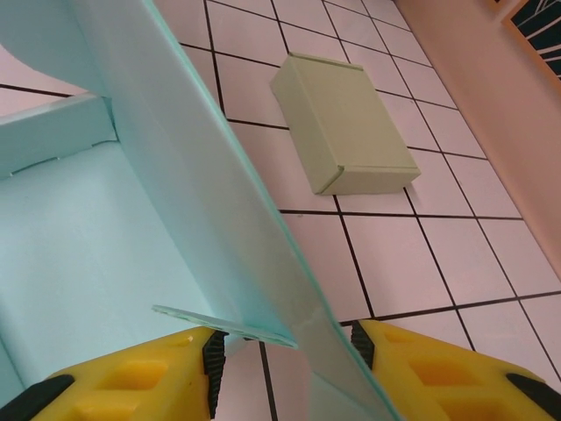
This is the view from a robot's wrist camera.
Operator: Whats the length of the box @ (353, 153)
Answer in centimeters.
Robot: 16.5 centimetres
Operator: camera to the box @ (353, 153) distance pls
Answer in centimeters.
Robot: 31.5 centimetres
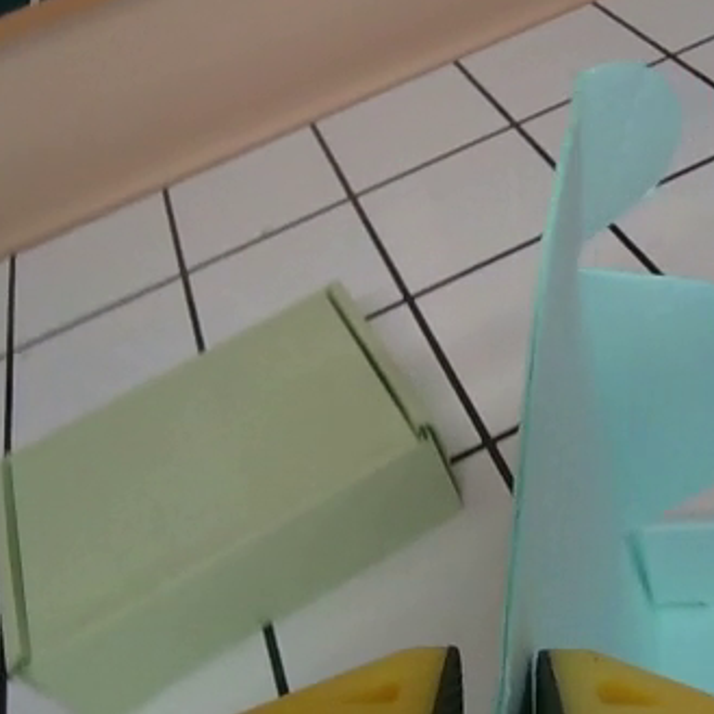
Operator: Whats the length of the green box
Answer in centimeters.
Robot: 15.2 centimetres
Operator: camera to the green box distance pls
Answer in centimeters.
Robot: 28.9 centimetres
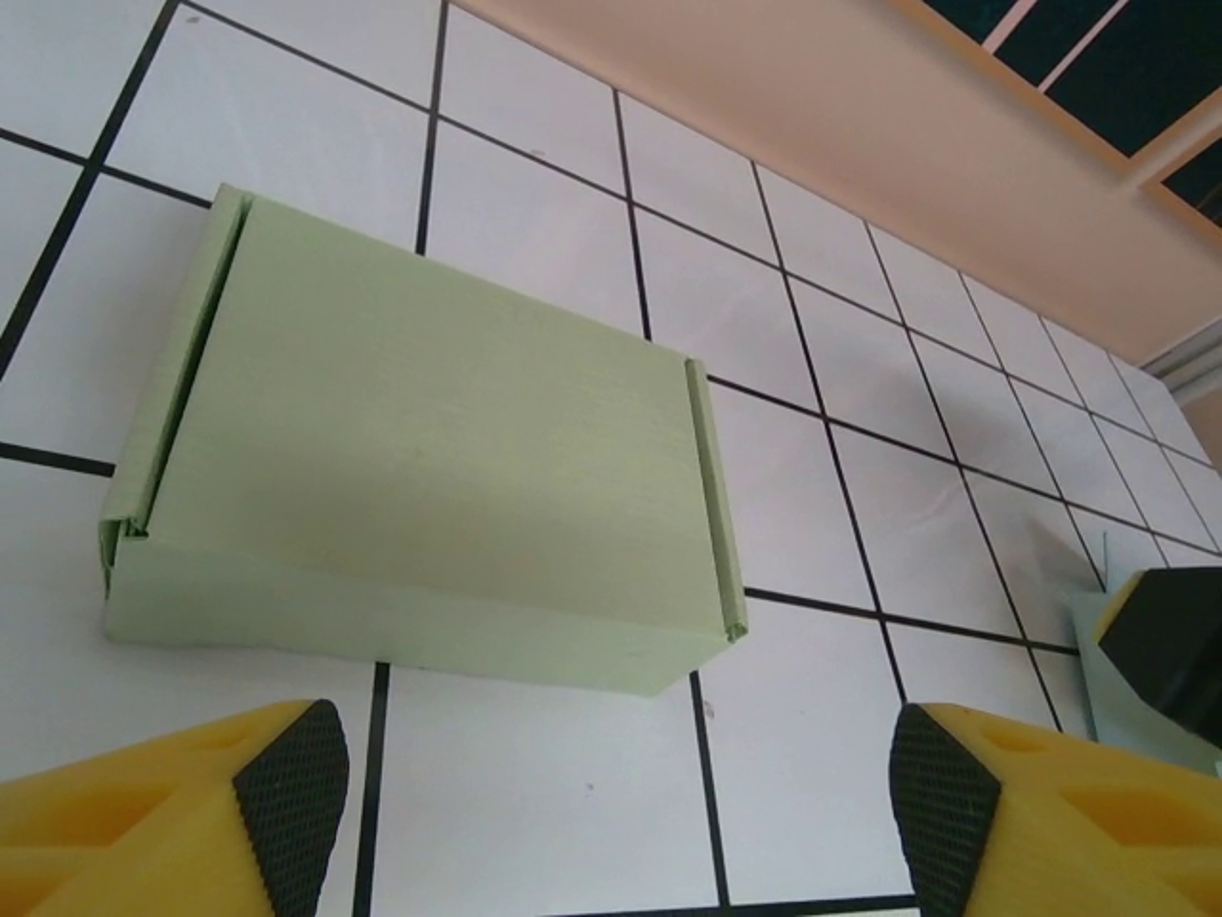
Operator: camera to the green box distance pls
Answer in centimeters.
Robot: 17.7 centimetres
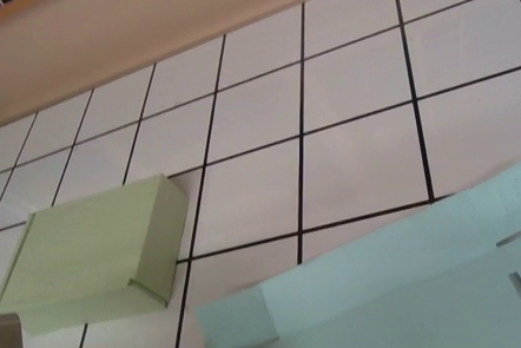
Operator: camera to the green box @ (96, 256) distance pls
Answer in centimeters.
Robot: 36.7 centimetres
